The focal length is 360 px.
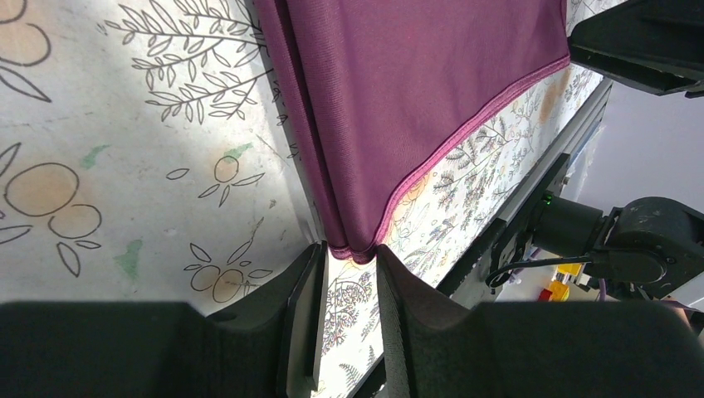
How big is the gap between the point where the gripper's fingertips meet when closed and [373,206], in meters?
0.020

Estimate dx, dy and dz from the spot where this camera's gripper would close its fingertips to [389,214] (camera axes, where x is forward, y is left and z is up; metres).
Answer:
(0.018, -0.019, 0.013)

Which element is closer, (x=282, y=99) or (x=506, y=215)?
(x=282, y=99)

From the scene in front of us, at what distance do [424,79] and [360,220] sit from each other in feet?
0.235

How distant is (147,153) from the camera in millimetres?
89

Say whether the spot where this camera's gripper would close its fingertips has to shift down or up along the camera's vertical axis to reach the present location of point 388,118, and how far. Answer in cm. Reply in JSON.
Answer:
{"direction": "up", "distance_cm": 5.4}

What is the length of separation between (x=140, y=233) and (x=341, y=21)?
0.284 feet

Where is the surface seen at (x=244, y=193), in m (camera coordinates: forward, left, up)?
(0.116, 0.035, 0.003)

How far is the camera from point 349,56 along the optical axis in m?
0.120

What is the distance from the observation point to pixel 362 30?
12.4 centimetres

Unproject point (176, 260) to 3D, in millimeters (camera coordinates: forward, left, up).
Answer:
(105, 53, -17)

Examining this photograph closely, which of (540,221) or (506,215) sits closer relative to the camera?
(506,215)

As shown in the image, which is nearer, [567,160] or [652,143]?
[567,160]

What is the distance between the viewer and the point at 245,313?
0.075 metres

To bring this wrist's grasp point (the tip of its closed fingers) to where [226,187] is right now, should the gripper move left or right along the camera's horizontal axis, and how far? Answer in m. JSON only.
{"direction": "left", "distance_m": 0.037}

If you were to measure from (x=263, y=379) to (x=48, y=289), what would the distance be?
0.063 m

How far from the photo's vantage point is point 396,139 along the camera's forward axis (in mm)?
157

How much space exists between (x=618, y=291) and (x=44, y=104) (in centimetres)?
45.9

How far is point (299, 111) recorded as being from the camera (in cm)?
11.4

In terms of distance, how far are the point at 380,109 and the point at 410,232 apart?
9.2 centimetres

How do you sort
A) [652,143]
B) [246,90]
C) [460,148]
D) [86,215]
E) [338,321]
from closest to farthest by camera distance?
[86,215]
[246,90]
[338,321]
[460,148]
[652,143]

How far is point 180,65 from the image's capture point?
0.088 meters

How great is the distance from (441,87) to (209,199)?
12.1 cm

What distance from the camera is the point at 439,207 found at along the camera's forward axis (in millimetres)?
233

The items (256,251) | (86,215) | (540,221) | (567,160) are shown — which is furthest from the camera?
(567,160)

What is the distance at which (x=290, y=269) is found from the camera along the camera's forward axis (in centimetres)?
11.0

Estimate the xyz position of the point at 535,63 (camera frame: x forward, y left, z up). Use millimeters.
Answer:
(247, -127, 97)
